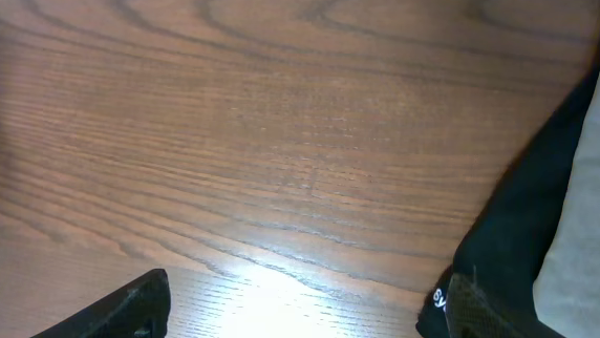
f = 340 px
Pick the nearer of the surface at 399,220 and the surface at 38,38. the surface at 399,220
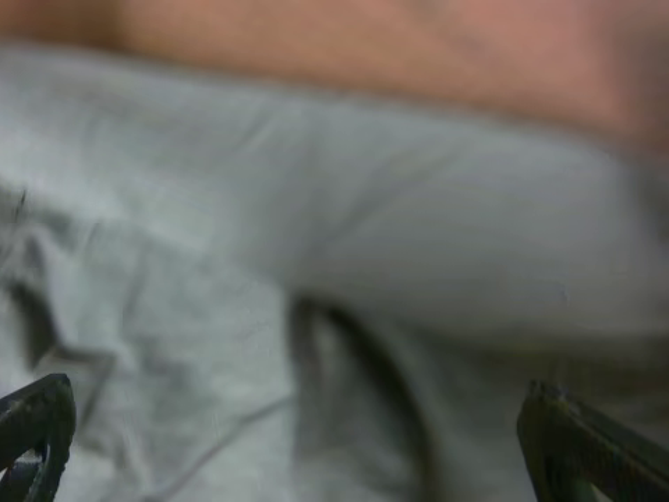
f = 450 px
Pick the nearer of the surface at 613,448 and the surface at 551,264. the surface at 613,448
